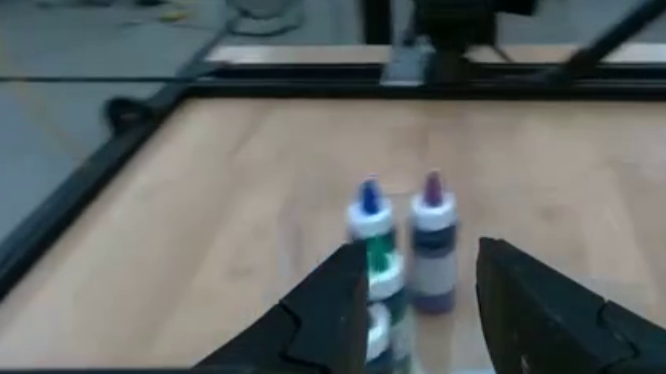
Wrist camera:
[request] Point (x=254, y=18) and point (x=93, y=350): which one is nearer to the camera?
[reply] point (x=93, y=350)
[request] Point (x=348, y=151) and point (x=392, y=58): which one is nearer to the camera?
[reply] point (x=348, y=151)
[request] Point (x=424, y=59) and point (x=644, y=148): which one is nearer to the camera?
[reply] point (x=644, y=148)
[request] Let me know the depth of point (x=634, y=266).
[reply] 40.2cm
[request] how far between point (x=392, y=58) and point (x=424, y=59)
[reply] 7.4cm
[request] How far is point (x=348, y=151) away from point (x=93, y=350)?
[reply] 31.0cm
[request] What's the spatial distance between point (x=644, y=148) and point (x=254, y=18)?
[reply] 324.1cm
